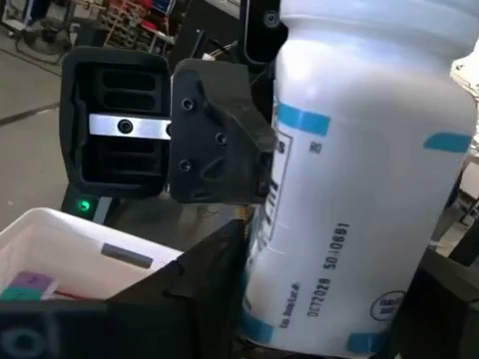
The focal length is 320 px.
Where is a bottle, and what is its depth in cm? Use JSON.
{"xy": [375, 121], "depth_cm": 6.0}
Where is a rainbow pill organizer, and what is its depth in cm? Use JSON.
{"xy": [32, 285], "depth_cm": 47.8}
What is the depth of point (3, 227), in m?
1.73
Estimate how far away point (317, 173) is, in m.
0.06
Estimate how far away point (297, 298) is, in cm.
7.4
